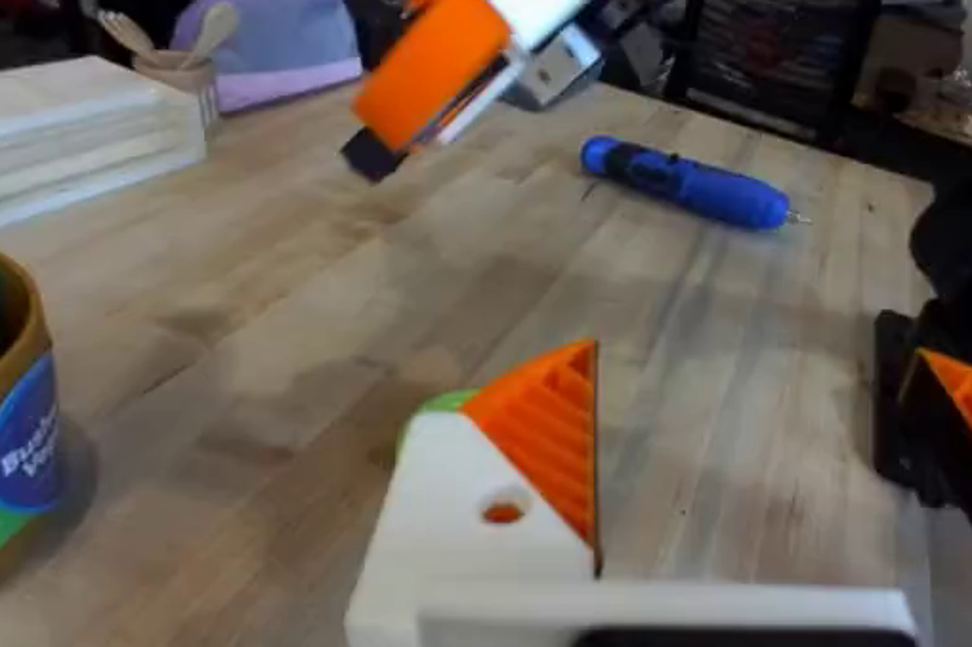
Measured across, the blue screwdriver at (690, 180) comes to 0.047 m.
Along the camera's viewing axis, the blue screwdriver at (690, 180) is 0.665 m out.
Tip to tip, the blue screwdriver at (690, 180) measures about 0.238 m.
